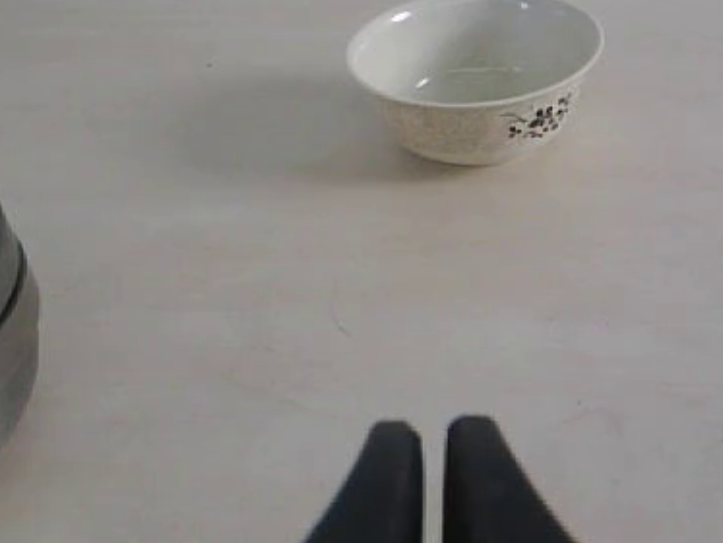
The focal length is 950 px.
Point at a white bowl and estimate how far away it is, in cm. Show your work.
Position in the image: (473, 76)
Endpoints: (357, 78), (582, 78)
Size in pixels = 582 - 357 = 225 px
Physical size ~ 11.3 cm
Distance = focal length * physical size / size in pixels = 950 * 11.3 / 225 = 47.7 cm
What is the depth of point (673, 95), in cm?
52.3
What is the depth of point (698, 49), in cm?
56.4
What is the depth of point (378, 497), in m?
0.094
